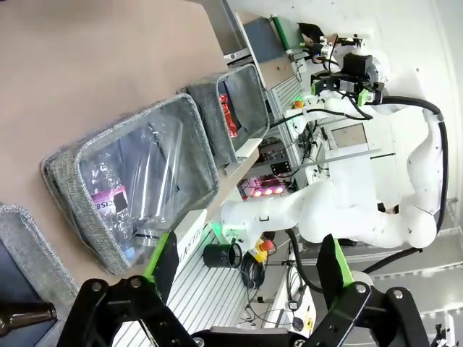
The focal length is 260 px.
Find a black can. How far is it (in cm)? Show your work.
Position in the image: (218, 256)
Edges: (203, 255), (241, 255)
Span in the image = 241 − 203 = 38 px
Physical span ≈ 12.6 cm
Depth = focal length × physical span / span in the image = 260 × 12.6 / 38 = 86.2 cm
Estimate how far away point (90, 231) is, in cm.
31.7
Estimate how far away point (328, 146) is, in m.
2.53
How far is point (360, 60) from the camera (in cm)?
46.3
